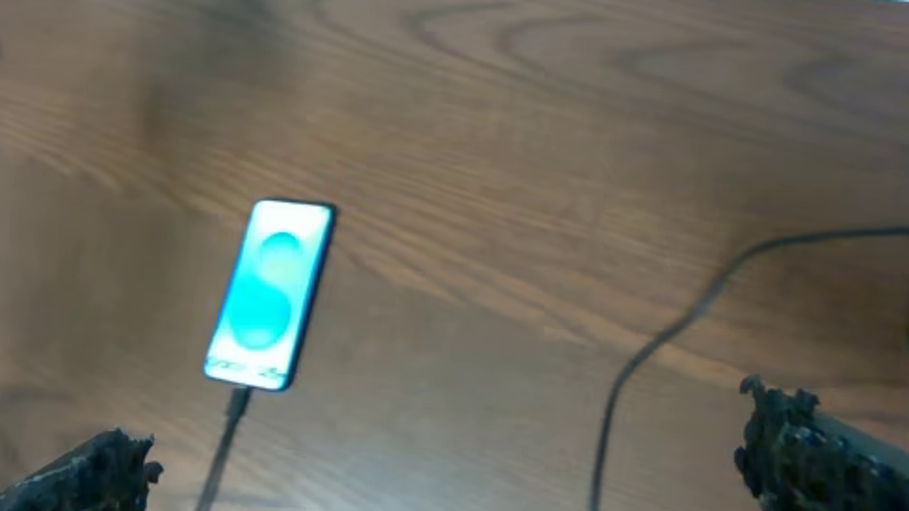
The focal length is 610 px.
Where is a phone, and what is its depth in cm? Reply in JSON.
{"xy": [253, 348], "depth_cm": 47.7}
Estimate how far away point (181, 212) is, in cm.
54.8
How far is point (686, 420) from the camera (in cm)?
40.5
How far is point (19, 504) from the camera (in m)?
0.071
